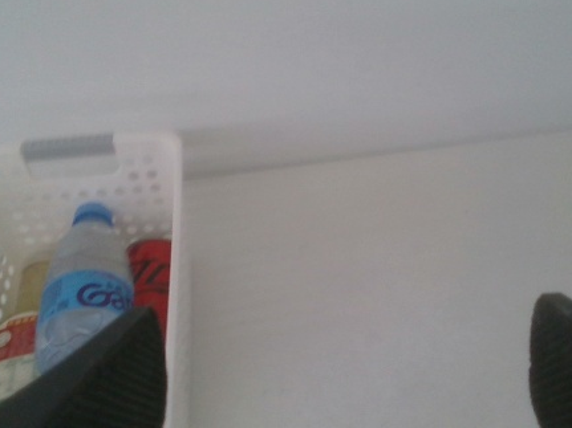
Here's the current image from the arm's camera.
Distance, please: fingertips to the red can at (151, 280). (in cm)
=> 41.3
